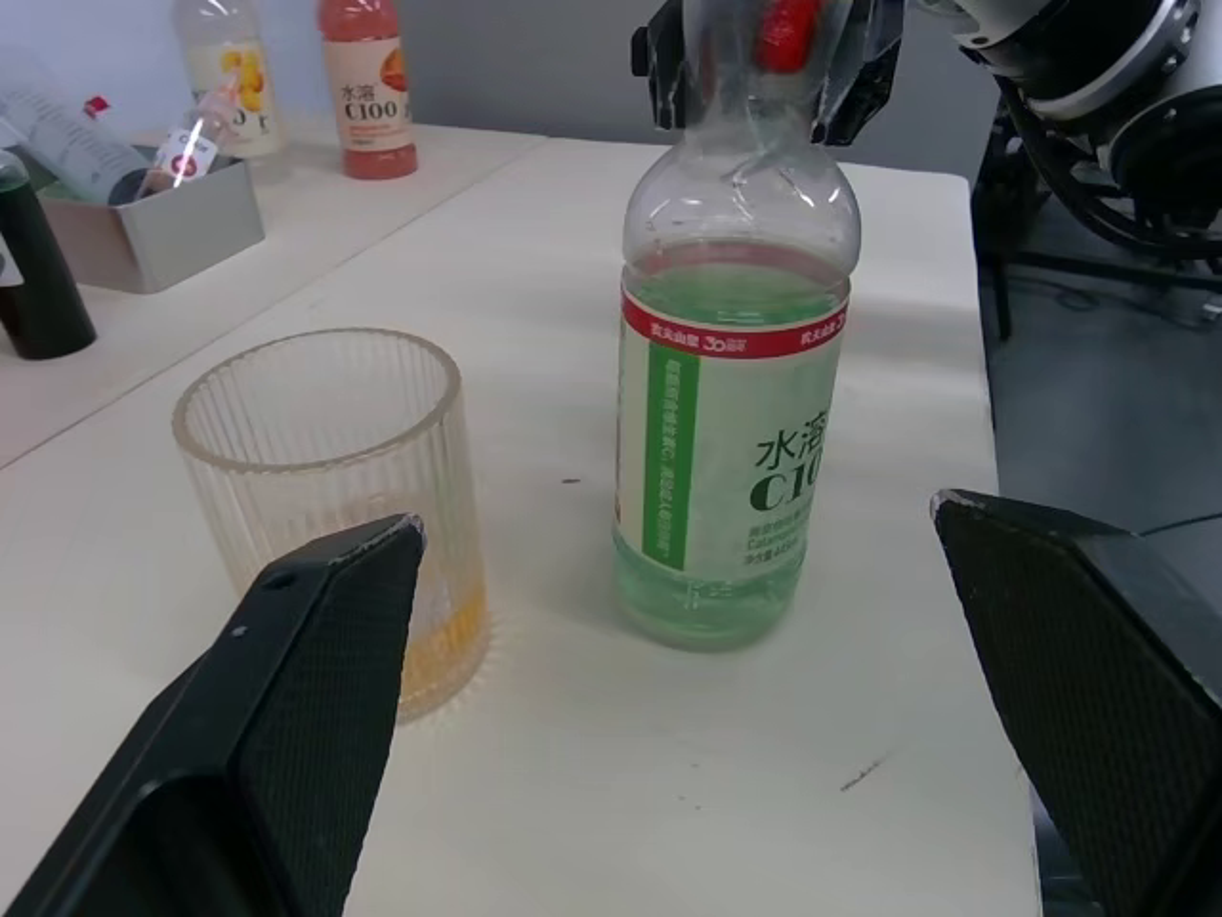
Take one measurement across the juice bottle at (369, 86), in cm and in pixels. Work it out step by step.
Real span ≈ 6.0 cm
Endpoints: (332, 93), (406, 81)
Apparent span = sqrt((406 - 332)^2 + (93 - 81)^2) = 75 px
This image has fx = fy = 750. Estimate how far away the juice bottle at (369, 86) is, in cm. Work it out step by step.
Distance = focal length * real span / apparent span = 750 * 6.0 / 75 = 60.0 cm
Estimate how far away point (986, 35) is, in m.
0.27
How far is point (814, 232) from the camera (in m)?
0.17
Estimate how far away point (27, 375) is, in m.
0.38
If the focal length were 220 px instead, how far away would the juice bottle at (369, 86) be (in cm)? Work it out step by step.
Distance = focal length * real span / apparent span = 220 * 6.0 / 75 = 17.6 cm
